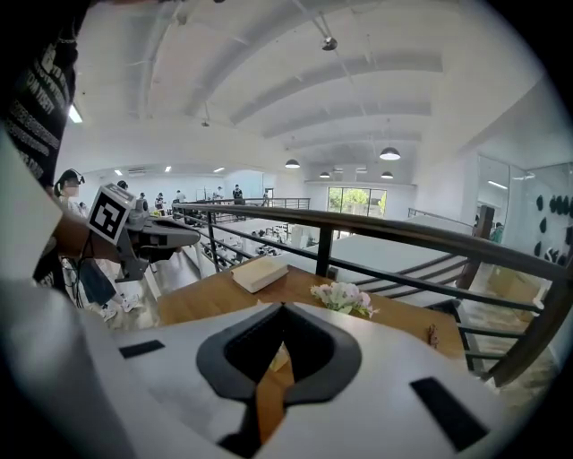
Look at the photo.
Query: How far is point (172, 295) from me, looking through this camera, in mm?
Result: 431
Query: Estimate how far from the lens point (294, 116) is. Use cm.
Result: 345.5
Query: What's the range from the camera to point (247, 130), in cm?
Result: 409.5
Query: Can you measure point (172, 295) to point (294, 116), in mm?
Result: 5042
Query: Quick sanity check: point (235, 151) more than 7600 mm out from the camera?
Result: No.
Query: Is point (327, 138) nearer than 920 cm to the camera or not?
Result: Yes.
